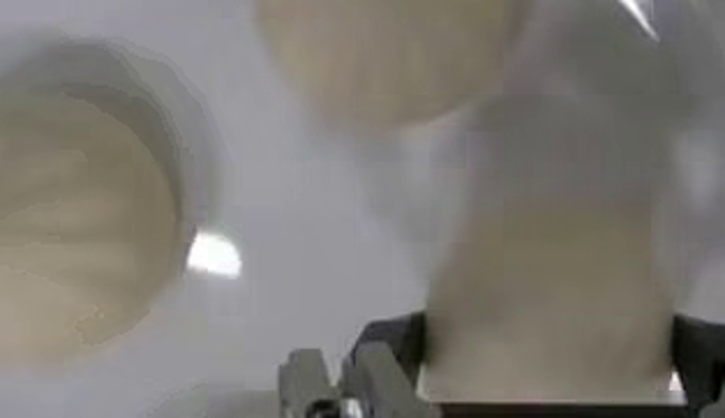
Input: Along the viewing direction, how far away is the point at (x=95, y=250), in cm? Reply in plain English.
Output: 26.1 cm or so.
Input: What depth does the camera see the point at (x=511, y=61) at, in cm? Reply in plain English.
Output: 26.0 cm.
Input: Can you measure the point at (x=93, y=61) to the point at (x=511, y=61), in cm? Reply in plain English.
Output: Straight line: 14.0 cm.
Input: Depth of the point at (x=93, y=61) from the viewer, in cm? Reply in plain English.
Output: Somewhere near 27.0 cm.
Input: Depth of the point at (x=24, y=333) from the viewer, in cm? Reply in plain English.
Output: Roughly 26.5 cm from the viewpoint.
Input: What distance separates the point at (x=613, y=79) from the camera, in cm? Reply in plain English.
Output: Depth: 25.6 cm.
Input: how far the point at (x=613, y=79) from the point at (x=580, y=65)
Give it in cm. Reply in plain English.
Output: My estimate is 1.3 cm.
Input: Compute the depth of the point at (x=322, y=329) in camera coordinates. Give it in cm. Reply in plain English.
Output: About 28.4 cm.
